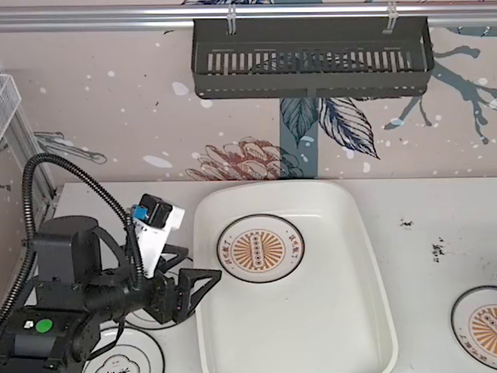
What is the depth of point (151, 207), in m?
0.618
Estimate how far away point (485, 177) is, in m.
1.266
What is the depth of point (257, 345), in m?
0.965
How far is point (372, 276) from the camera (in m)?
0.970
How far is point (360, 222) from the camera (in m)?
1.054
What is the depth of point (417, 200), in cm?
119.5
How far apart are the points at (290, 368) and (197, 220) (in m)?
0.341
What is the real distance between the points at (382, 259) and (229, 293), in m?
0.323
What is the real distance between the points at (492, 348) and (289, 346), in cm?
36.4
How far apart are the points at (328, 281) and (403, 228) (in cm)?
22.8
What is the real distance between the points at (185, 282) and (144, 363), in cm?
37.5
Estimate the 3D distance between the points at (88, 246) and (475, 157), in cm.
94.5
